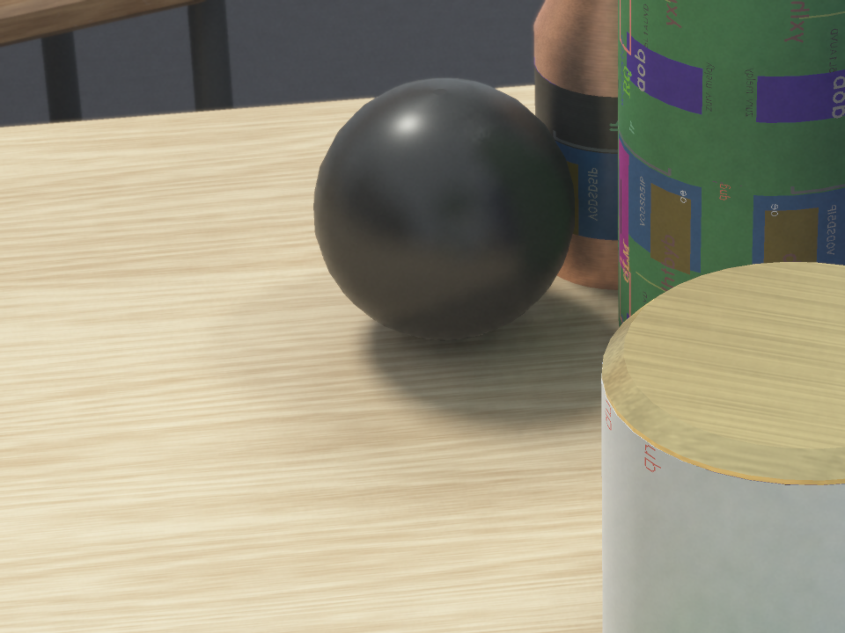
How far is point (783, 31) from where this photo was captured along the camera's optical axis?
699mm

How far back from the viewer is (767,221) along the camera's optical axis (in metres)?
0.724

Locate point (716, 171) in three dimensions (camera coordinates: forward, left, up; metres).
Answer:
(0.721, -0.069, 0.034)

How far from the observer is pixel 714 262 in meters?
0.734

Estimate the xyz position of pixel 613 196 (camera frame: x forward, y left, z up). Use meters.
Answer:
(0.793, -0.049, 0.031)

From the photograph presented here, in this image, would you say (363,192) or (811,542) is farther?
(363,192)

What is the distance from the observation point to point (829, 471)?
0.541 metres

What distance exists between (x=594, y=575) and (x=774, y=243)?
92 millimetres

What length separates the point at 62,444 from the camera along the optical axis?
2.471 feet

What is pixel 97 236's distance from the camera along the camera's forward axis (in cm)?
84.2

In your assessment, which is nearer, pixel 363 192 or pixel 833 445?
pixel 833 445

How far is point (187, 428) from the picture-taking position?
29.81 inches

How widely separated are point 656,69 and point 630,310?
0.072 meters

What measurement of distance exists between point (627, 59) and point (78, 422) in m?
0.162

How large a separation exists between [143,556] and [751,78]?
178 mm

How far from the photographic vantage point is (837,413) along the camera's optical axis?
1.809 feet

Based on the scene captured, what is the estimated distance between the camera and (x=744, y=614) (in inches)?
21.98

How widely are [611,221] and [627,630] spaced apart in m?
0.230

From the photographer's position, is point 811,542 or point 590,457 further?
point 590,457

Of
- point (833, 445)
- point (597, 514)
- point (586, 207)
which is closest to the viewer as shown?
point (833, 445)

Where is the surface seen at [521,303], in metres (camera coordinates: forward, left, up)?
(0.768, -0.025, 0.003)

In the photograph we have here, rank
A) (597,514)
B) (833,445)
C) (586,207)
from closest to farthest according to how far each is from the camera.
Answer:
1. (833,445)
2. (597,514)
3. (586,207)

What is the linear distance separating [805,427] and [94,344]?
0.949 ft
